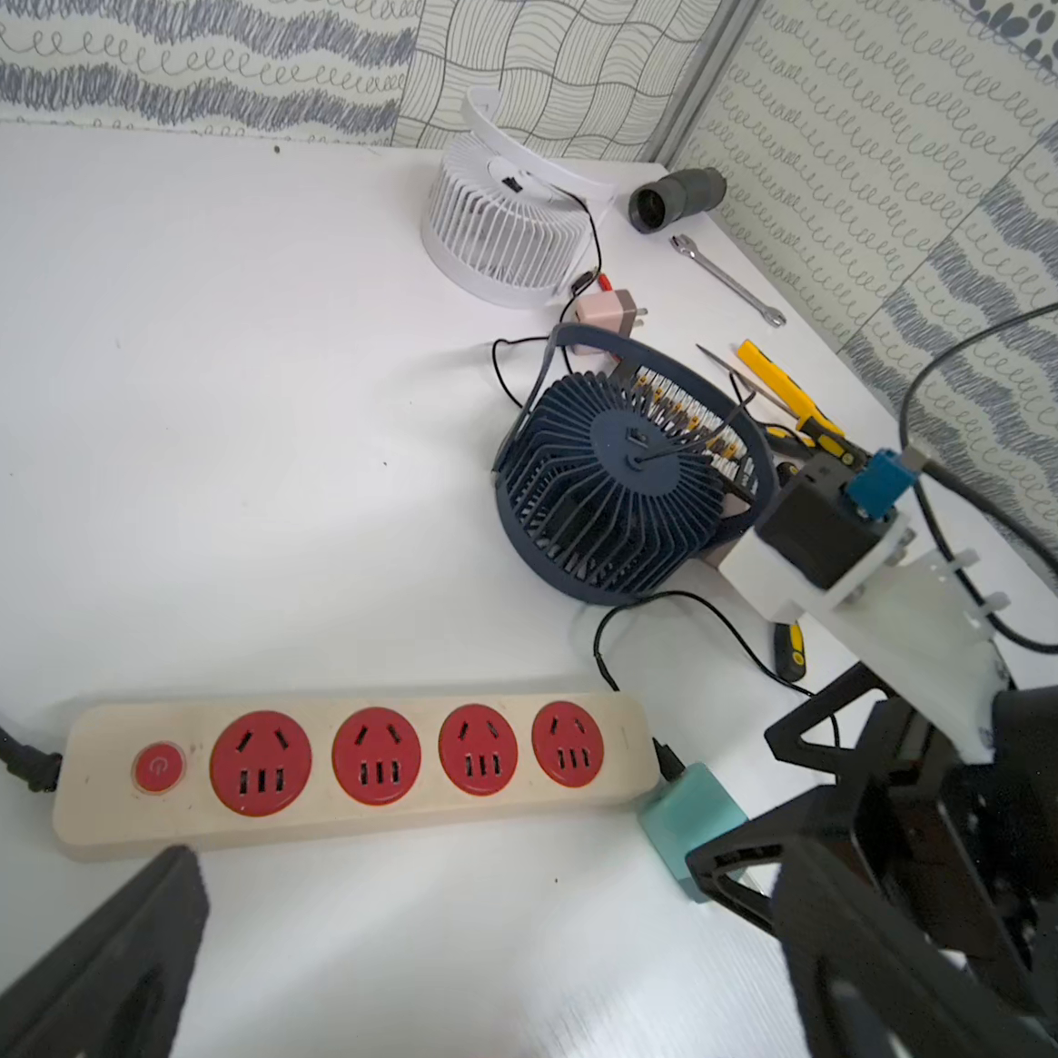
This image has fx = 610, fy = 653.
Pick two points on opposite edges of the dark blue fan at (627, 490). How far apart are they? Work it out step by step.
True size ≈ 16.7 cm
Edges: (579, 599), (683, 366)
Size in pixels = √((683 - 579)² + (599 - 366)²) = 255 px
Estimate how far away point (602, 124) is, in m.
0.727
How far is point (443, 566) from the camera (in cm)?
34.9
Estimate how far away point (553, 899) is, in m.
0.275
